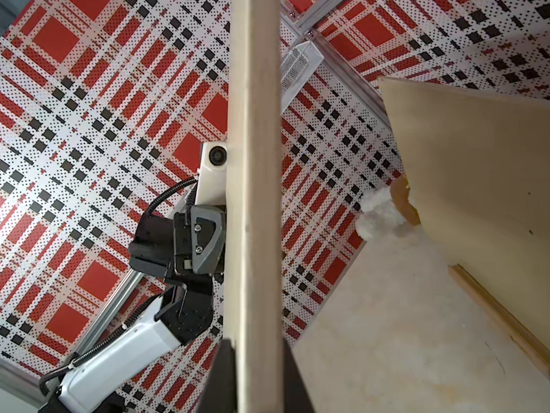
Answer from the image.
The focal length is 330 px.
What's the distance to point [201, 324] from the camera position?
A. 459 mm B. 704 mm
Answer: A.
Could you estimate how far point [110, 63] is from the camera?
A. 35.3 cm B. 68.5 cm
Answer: B.
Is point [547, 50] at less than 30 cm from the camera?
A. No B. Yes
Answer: A.
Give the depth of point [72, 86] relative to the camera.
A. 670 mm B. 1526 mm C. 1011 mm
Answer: A.
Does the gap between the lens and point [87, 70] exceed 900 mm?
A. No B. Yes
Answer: A.
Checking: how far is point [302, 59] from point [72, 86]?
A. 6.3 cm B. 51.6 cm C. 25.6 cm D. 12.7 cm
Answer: B.
